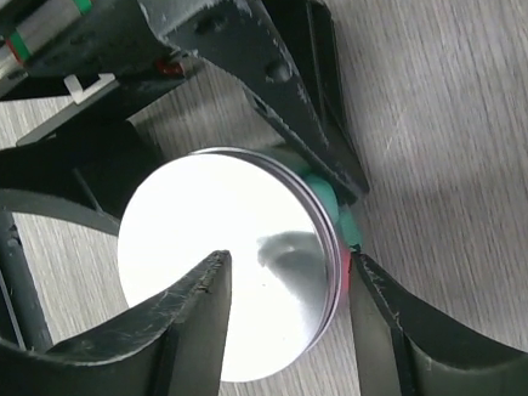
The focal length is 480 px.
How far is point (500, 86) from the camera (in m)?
0.188
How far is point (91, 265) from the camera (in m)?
0.265
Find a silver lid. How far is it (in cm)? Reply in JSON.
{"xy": [206, 203], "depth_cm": 16.0}
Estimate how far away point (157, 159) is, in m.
0.234
